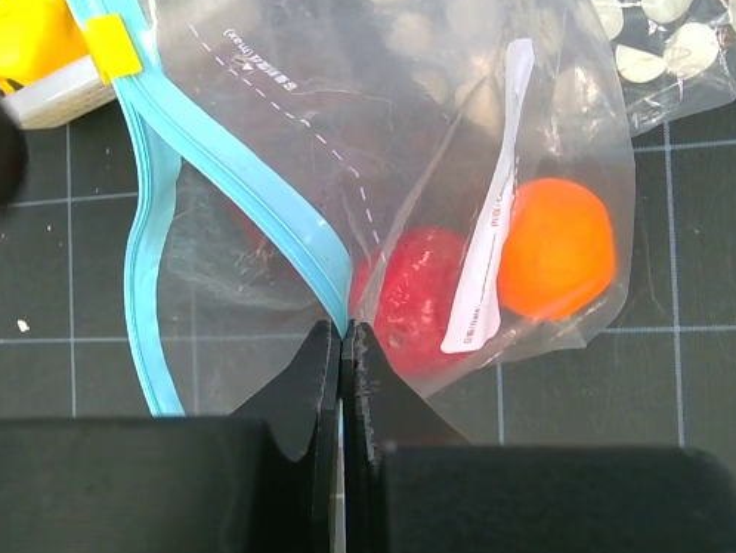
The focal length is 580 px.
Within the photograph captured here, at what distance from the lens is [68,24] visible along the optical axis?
0.382 metres

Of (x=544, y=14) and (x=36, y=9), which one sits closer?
(x=544, y=14)

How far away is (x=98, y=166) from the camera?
434 mm

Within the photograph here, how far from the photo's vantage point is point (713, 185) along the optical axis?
34.6 cm

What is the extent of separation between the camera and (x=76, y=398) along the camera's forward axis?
0.437m

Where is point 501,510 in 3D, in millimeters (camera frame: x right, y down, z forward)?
(7, 13, 32)

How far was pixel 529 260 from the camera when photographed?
21.7cm

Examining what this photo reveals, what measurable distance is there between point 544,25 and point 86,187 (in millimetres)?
355

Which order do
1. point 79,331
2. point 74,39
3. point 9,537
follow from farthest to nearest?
point 79,331 → point 74,39 → point 9,537

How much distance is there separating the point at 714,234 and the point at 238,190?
0.343 metres

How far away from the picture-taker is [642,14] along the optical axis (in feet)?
1.132

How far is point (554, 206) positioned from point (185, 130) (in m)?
0.165

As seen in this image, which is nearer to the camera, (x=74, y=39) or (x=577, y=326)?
(x=577, y=326)

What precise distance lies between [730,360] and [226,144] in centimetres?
35.4

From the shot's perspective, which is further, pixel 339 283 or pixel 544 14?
pixel 544 14

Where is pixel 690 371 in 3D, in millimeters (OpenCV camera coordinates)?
(192, 57, 347)

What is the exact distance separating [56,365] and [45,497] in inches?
18.50

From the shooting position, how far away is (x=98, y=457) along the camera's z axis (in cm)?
3.3

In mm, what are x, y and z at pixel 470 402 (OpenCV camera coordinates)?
(66, 81, 375)

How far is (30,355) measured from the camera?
0.446 m

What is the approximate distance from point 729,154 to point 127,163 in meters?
0.404

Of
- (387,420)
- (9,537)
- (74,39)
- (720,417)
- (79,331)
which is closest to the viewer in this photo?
(9,537)

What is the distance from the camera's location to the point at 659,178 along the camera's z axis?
35.2 cm
